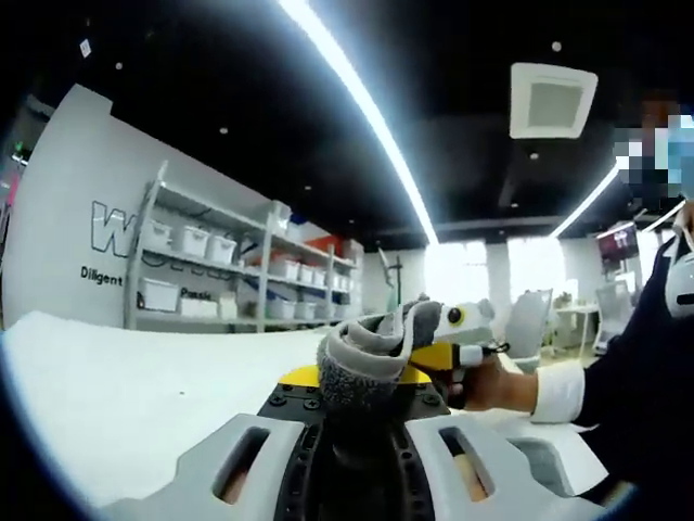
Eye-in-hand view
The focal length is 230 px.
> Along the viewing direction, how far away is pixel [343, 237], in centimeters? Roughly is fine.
555 centimeters
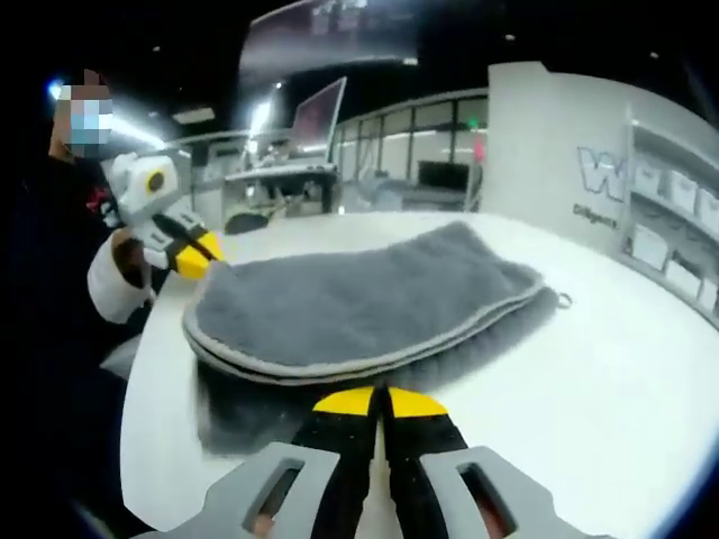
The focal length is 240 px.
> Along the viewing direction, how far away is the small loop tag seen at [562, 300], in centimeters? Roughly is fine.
25 centimeters
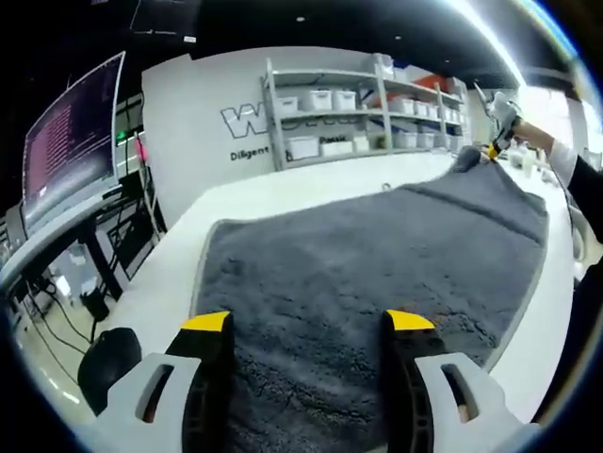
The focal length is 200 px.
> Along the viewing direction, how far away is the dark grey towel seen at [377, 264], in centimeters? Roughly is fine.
18 centimeters
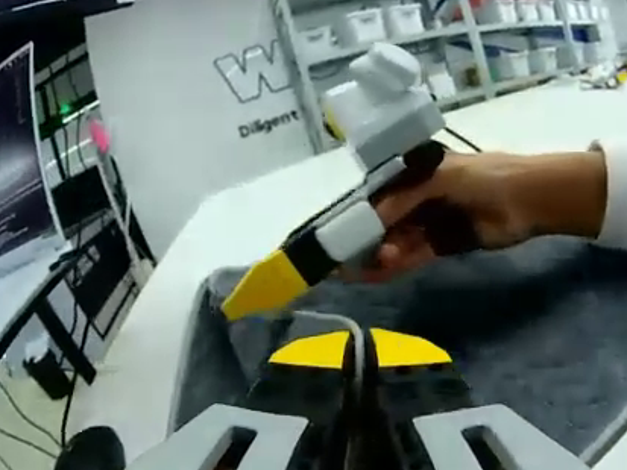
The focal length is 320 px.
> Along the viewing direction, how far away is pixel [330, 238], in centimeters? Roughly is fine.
20 centimeters
